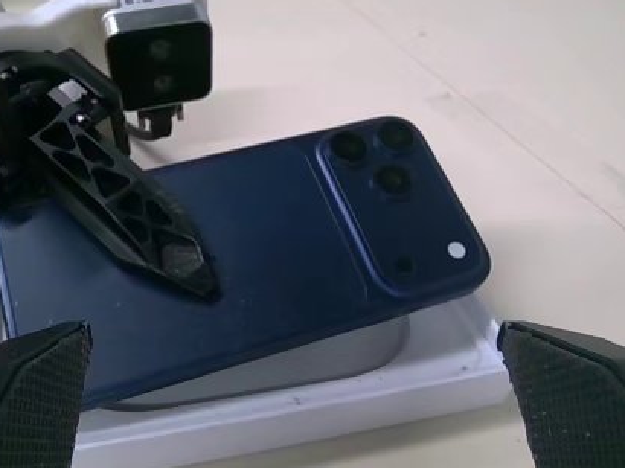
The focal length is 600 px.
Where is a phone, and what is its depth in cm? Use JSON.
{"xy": [337, 229], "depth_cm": 21.3}
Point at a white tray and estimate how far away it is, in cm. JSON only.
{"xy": [445, 369], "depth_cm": 22.0}
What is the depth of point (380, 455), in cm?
20.5
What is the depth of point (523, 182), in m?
0.33
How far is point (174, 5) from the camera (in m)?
0.22
